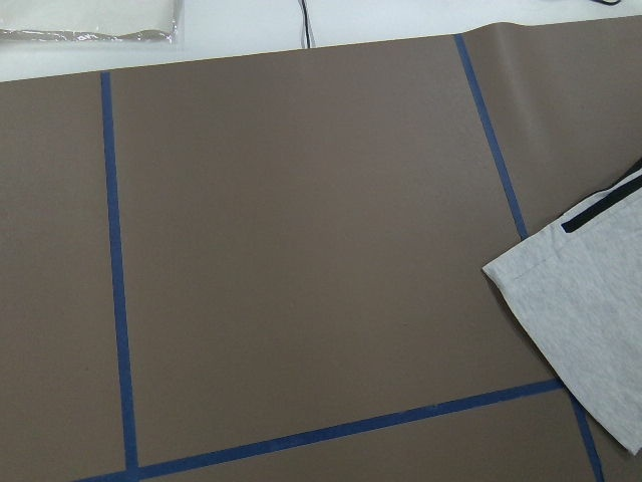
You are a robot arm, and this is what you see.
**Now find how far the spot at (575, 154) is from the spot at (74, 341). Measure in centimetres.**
54.2

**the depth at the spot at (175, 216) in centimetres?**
45.6

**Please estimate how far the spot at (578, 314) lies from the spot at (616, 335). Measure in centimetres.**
4.1

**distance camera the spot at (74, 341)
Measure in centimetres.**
41.5

